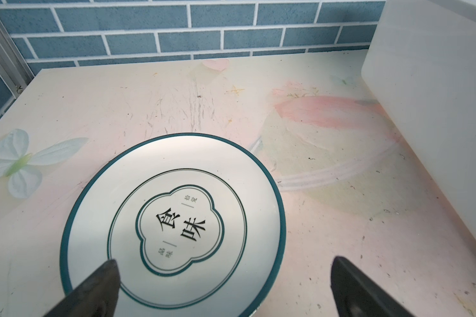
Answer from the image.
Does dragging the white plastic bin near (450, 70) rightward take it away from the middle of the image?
yes
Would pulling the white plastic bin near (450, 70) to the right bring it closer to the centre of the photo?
no
